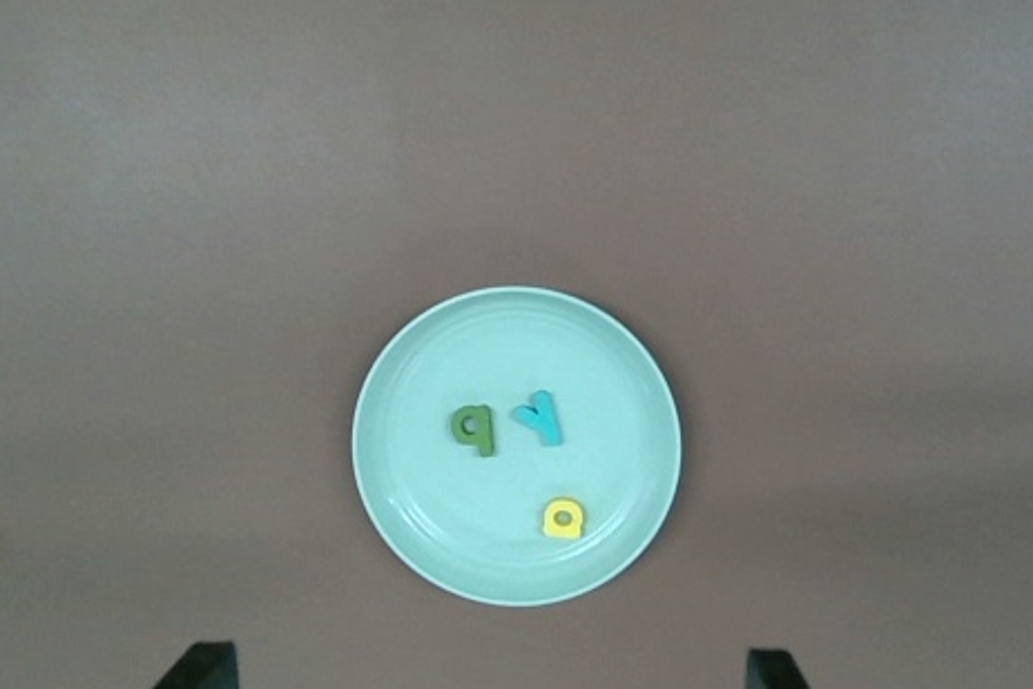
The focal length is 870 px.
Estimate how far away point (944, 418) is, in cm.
53.4
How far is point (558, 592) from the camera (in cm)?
54.0
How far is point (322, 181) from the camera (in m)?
0.525
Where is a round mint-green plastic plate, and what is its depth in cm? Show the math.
Position in the image: (458, 511)
Edges: (353, 447), (679, 447)
Size in the image = 679 − 353 = 326 px
Real size ≈ 19.8 cm
Distance from the camera = focal length × real size ÷ size in the image = 870 × 19.8 ÷ 326 = 52.8 cm
